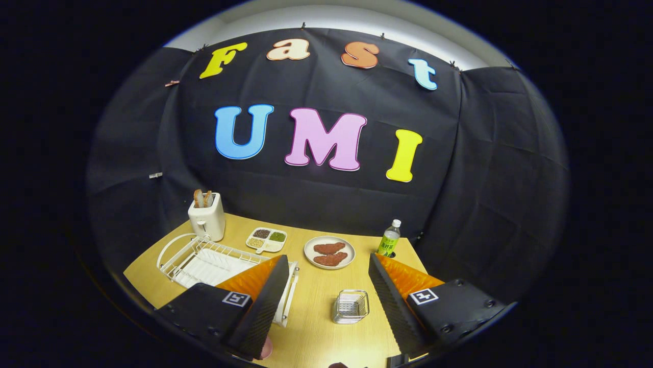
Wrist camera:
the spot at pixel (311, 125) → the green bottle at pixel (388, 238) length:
0.628 meters
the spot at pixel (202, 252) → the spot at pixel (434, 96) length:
1.403 meters
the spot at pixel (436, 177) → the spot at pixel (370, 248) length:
0.601 meters
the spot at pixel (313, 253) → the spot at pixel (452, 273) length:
0.814 meters
